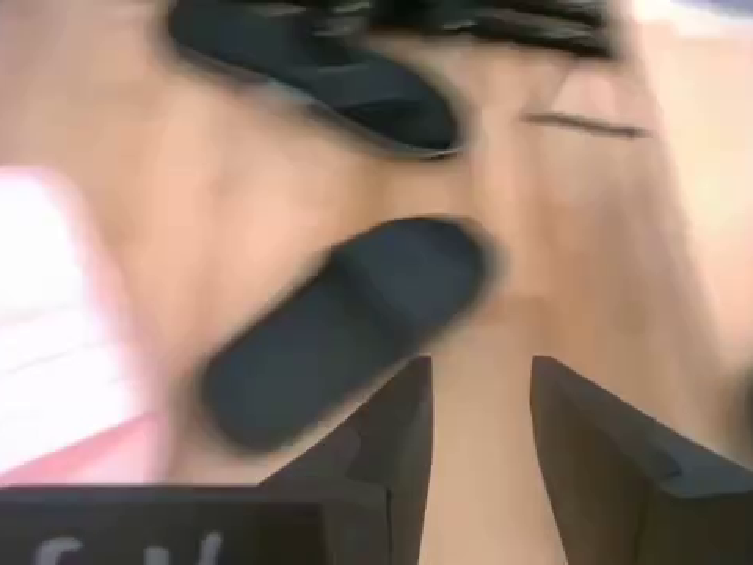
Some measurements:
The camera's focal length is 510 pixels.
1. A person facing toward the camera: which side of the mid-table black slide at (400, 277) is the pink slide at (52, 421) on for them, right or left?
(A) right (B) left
A
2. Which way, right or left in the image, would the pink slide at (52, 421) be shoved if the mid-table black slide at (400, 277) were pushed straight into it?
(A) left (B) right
A
